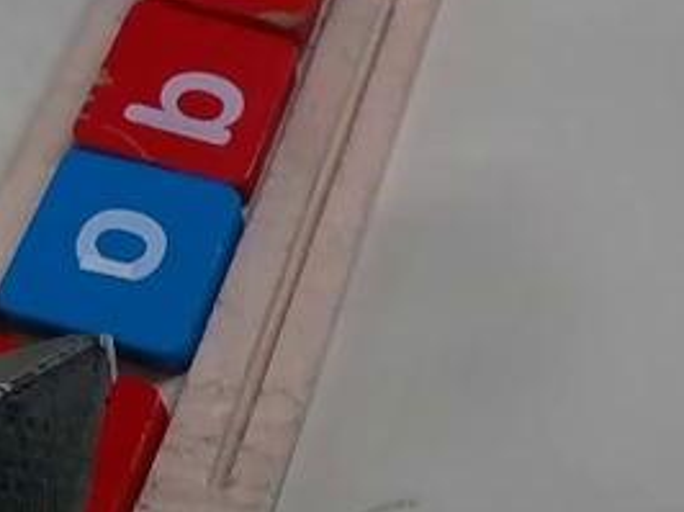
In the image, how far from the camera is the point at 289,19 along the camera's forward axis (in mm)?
181

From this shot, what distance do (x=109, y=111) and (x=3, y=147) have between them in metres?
0.022

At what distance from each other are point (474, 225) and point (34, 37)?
0.089 m

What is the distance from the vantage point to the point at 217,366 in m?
0.156

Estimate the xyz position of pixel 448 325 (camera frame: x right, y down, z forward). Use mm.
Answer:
(17, 11, 163)

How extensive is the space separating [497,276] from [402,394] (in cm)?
2.6

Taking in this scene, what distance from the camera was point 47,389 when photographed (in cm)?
8.6

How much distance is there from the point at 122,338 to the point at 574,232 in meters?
0.076

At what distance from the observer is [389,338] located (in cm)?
16.1

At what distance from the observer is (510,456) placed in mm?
152

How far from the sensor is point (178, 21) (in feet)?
0.597

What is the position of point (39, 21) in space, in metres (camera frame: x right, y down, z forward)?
(-0.056, -0.044, 0.192)

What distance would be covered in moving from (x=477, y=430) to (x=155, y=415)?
48 millimetres

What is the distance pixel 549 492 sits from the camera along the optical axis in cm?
14.9

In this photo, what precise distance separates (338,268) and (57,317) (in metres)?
0.044

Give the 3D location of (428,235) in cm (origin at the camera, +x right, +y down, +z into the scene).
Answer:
(1.4, -0.3, 17.0)

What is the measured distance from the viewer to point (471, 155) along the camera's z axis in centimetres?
17.8

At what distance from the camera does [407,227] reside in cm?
17.1
